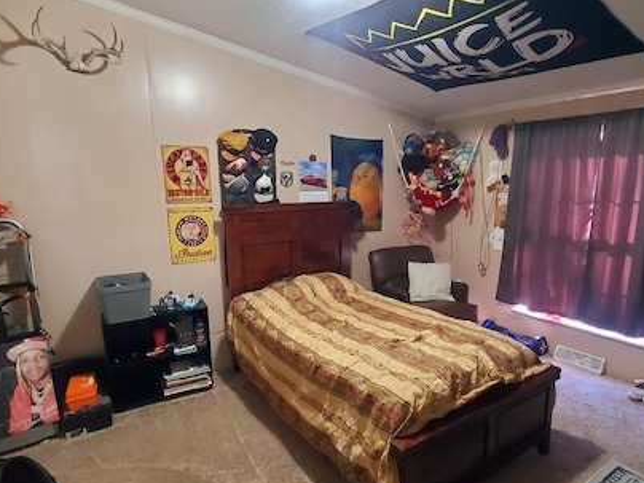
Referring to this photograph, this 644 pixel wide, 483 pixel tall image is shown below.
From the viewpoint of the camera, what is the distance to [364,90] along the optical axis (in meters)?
3.56

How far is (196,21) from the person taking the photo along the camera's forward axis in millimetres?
2752

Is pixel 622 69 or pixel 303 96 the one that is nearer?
pixel 622 69

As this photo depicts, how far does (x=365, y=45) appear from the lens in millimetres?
2699

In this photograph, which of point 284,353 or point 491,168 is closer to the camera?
point 284,353

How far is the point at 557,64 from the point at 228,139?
236 cm

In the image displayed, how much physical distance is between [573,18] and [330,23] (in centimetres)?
138

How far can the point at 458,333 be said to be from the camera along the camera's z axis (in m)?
2.19

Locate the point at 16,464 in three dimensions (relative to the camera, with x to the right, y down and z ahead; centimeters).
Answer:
(-94, 70, 129)

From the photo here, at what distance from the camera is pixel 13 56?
2.48 m

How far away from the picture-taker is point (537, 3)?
186 cm

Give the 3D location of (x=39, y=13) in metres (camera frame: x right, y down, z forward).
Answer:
(-1.64, -1.34, 2.51)

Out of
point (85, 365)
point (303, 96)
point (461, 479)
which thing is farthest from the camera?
point (303, 96)

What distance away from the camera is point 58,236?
266cm

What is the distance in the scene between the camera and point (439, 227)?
4.14 metres

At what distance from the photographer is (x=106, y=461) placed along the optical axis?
2.23 meters

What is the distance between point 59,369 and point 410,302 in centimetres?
263

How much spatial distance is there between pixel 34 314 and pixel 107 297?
378 millimetres

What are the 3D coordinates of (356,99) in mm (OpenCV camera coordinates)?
(347, -1307, 3608)

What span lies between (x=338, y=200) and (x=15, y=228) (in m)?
2.28

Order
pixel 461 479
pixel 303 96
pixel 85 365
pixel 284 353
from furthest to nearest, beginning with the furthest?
pixel 303 96 → pixel 85 365 → pixel 284 353 → pixel 461 479

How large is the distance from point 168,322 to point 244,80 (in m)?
1.92
